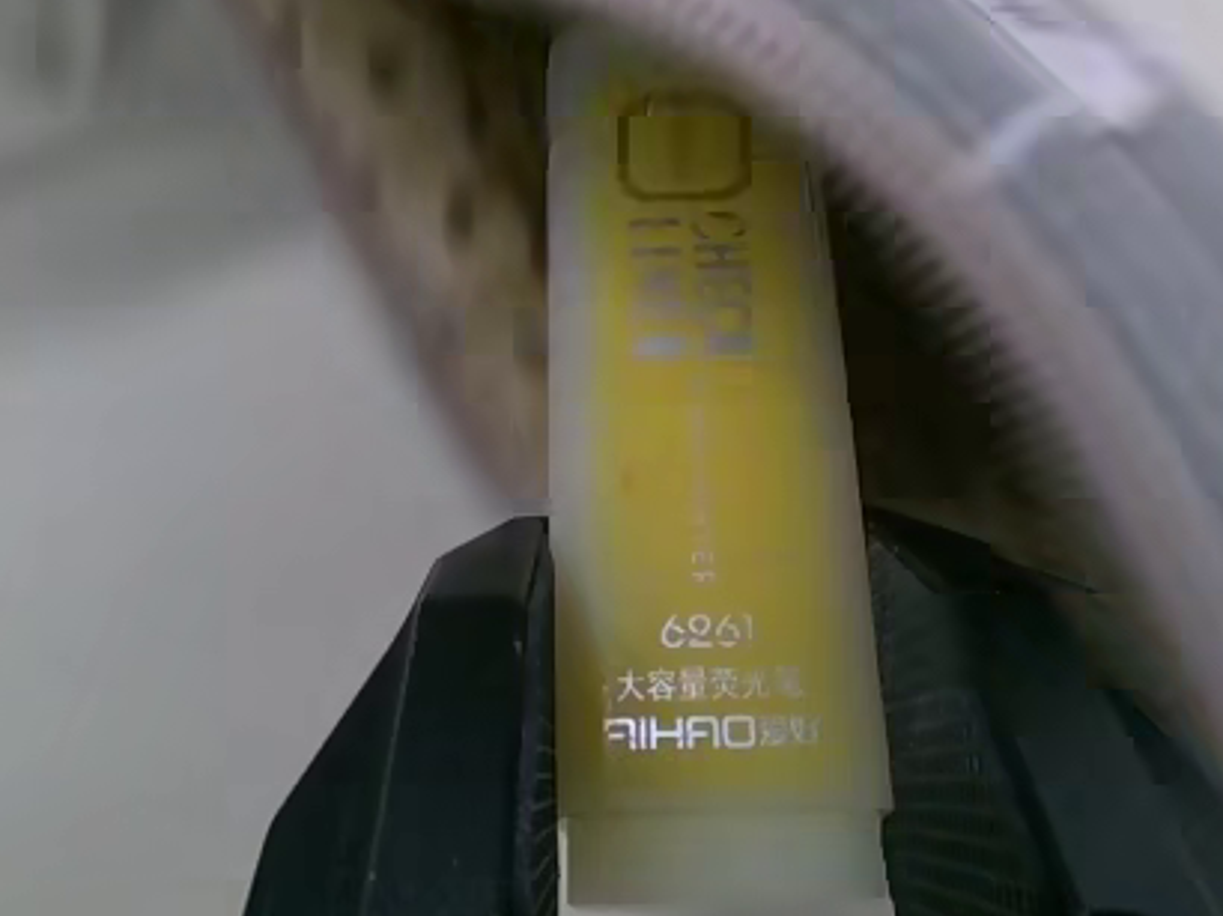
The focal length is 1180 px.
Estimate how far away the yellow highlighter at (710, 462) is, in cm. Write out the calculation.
Real size: about 2.3 cm
Endpoints: (549, 472), (853, 455)
Size in the image = sqrt((853 - 549)^2 + (472 - 455)^2) = 304 px
Distance from the camera = focal length * real size / size in the image = 1180 * 2.3 / 304 = 8.9 cm
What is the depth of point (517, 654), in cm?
7.5
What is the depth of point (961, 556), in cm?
7.9
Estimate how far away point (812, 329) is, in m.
0.09
